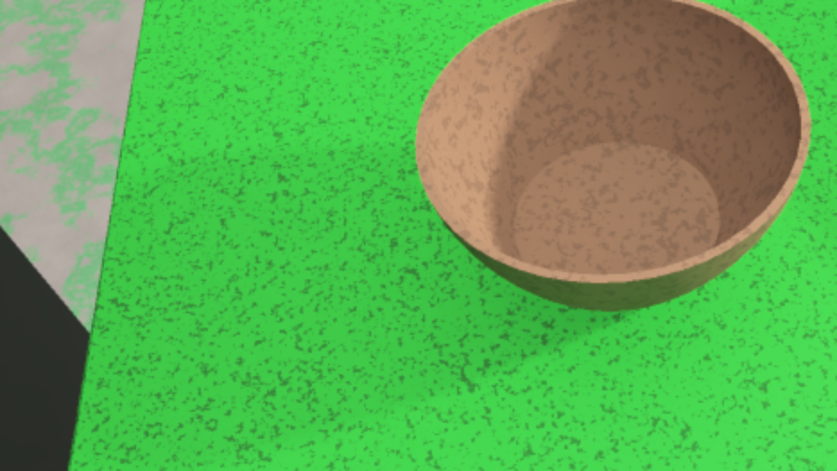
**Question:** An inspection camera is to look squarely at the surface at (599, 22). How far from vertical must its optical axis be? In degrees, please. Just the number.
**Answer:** 74

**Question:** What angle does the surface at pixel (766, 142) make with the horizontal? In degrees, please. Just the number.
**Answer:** 65

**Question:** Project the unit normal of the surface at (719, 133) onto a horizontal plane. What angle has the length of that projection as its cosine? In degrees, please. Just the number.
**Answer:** 31

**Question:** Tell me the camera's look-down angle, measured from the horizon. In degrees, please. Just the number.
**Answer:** 50

